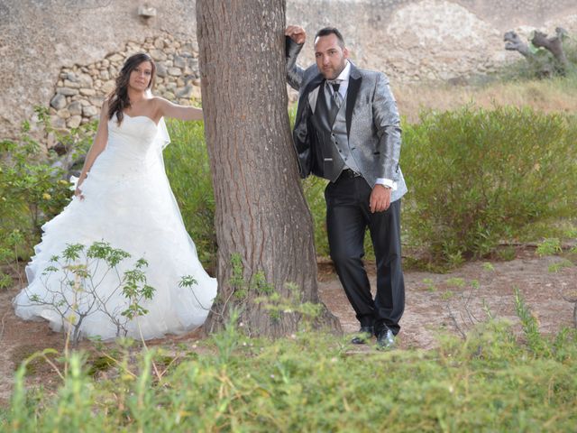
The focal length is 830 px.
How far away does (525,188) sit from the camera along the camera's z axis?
738cm

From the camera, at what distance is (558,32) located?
60.0ft

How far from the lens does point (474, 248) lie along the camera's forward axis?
24.6ft

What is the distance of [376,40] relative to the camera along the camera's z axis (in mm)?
18812

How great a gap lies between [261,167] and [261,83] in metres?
0.47

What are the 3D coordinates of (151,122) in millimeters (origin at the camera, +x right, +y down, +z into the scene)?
(-976, -669, 5895)

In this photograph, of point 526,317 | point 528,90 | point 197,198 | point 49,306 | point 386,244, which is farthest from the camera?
point 528,90

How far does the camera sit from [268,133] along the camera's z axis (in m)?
4.74

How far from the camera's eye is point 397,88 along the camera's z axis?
55.7 feet

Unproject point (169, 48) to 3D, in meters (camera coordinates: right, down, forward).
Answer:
(-2.17, -3.08, 15.21)

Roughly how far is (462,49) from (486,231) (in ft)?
41.7

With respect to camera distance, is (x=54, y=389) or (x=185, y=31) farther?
(x=185, y=31)

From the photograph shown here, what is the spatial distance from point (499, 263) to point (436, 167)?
1.05 metres

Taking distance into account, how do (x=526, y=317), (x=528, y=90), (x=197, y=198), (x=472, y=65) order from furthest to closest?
(x=472, y=65)
(x=528, y=90)
(x=197, y=198)
(x=526, y=317)

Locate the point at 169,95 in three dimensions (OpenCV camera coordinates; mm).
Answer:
(-2168, -2217, 15188)

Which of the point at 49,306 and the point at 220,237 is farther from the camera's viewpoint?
the point at 49,306

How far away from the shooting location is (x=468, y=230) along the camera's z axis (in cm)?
746

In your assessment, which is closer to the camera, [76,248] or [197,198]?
[76,248]

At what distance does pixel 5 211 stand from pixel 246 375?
5.16 m

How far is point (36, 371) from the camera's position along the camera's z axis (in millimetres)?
4930

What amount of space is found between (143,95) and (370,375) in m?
3.59

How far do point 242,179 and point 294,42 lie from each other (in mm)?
860

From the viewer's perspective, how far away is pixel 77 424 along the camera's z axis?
212 cm
